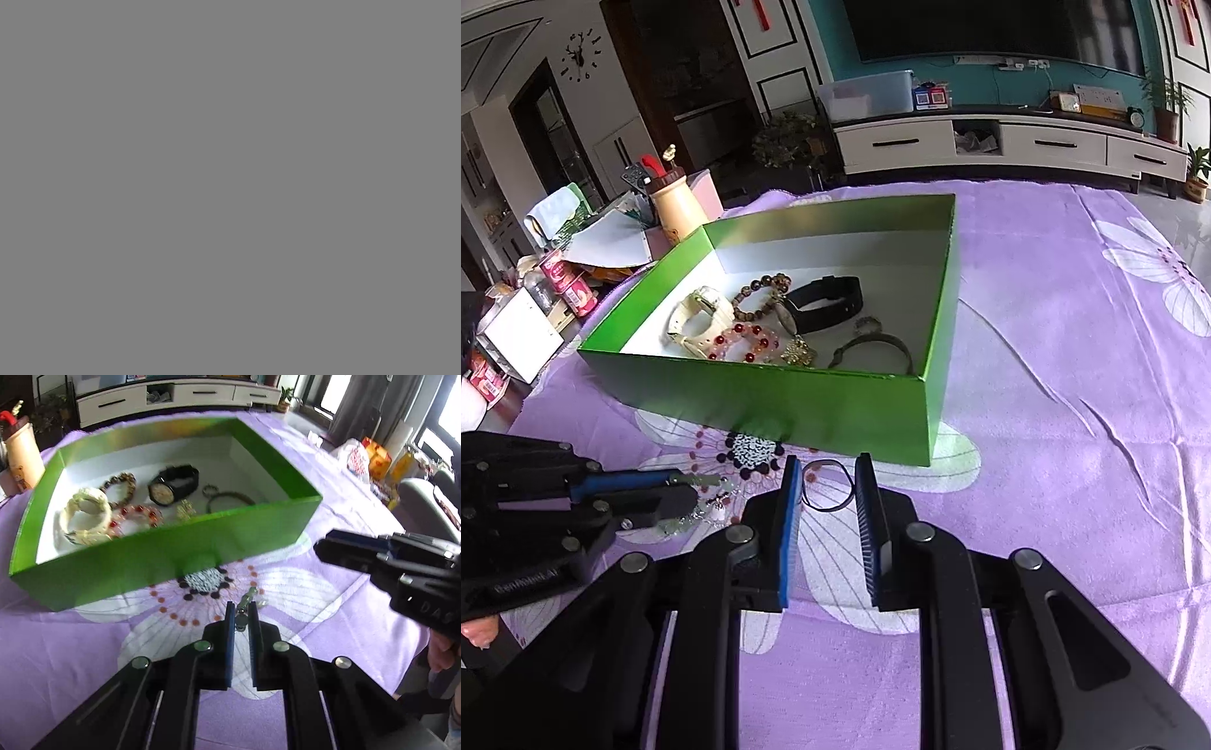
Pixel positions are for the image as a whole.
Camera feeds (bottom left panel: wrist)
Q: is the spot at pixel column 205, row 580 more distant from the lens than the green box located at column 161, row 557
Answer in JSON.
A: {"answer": true}
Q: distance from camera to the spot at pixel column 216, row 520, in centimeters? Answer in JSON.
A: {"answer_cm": 13.4}
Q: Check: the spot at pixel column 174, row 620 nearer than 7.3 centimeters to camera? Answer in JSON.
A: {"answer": false}
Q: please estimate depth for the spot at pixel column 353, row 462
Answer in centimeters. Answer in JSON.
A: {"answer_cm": 86.3}
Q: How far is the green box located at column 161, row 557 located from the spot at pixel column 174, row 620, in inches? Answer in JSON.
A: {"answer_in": 2.2}
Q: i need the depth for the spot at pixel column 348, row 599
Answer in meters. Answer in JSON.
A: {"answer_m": 0.197}
